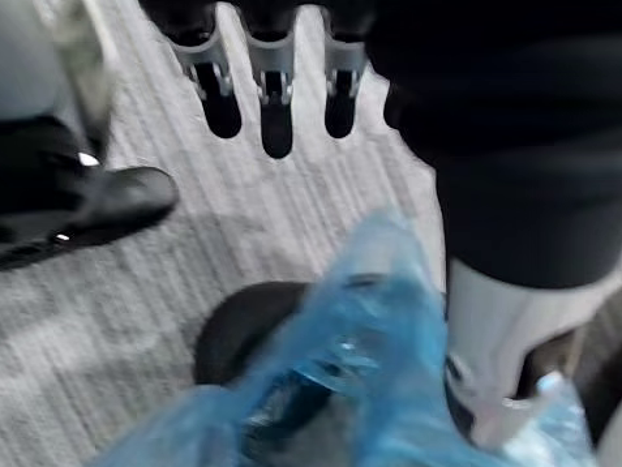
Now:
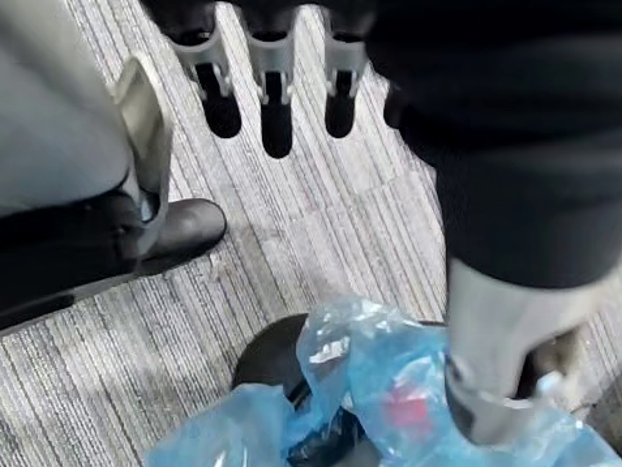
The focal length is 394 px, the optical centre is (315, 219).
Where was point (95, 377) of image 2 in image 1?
[40, 351]
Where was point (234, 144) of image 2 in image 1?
[185, 109]
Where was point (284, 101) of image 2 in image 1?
on the gripper
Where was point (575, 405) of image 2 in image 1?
hidden
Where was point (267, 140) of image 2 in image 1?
on the gripper
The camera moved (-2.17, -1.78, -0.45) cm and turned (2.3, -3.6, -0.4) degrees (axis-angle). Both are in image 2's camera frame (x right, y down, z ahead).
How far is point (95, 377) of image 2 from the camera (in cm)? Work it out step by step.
In image 1: (40, 351)
Lens distortion: small
Corrected for the turn = (40, 351) rotated by (-2.3, 3.6, 0.4) degrees = (71, 361)
Disparity in x = 71 - 95 = -24 px
Pixels from centre = 71 - 315 = -244 px
Depth = (focal length · move right - pixels from centre · move ahead) / disparity = (394 · (-2.17) - (-244) · (-0.45)) / (-24) = (-854.98 - 109.8) / (-24) = -964.78 / (-24) = 40.2 cm
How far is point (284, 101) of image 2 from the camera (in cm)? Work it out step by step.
In image 1: it moves with the camera, so can't triangulate
Depth ≈ 16.6 cm
